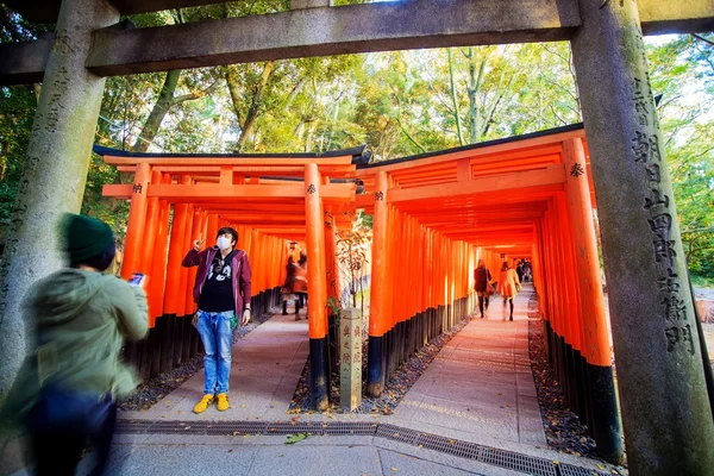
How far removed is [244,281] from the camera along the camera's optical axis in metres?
4.02

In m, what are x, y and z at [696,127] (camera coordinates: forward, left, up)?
(9.84, -9.89, 3.21)

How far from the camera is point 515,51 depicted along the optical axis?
12898 mm

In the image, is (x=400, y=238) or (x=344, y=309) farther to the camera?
(x=400, y=238)

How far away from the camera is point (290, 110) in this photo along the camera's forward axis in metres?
12.3

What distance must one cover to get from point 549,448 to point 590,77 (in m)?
3.27

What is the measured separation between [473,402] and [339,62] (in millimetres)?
10030

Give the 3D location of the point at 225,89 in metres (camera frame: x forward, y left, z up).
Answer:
(11.80, 4.59, 5.17)

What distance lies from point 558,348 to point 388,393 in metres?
2.66

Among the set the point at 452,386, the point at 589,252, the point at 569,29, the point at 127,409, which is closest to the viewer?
the point at 569,29

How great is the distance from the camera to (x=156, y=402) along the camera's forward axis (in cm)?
416

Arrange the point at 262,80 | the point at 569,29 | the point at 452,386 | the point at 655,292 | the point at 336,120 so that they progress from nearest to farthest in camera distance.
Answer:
the point at 655,292 → the point at 569,29 → the point at 452,386 → the point at 262,80 → the point at 336,120

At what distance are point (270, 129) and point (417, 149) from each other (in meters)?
8.07

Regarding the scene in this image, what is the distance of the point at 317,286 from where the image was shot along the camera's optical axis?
13.6ft

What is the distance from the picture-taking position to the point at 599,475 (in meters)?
2.82

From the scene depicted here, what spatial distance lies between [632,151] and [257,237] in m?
8.52

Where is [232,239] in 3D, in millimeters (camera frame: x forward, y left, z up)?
(4070, 1497, -21)

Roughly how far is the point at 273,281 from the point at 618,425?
983 cm

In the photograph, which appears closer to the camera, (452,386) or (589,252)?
(589,252)

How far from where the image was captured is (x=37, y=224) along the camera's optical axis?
2.91 m

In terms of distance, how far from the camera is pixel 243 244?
26.8 feet

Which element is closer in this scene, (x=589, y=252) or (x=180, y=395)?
(x=589, y=252)

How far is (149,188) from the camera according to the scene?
4.59 m
